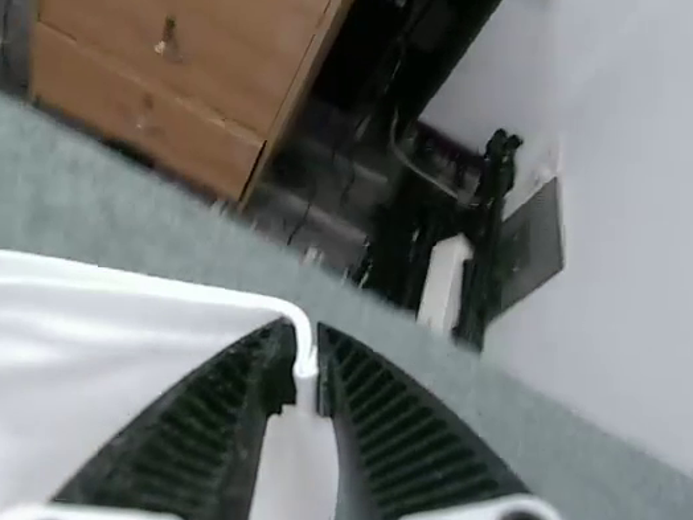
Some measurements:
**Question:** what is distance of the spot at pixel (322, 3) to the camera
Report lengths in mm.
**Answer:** 940 millimeters.

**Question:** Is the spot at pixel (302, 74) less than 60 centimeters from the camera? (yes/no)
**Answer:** No.

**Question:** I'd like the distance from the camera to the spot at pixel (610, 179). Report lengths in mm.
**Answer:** 928 millimeters.

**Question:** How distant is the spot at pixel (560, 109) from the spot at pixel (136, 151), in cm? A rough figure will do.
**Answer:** 90 centimeters.

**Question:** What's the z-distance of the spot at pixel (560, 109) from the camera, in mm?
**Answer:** 1259 millimeters.

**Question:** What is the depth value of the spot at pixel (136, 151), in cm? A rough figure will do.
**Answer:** 126 centimeters.

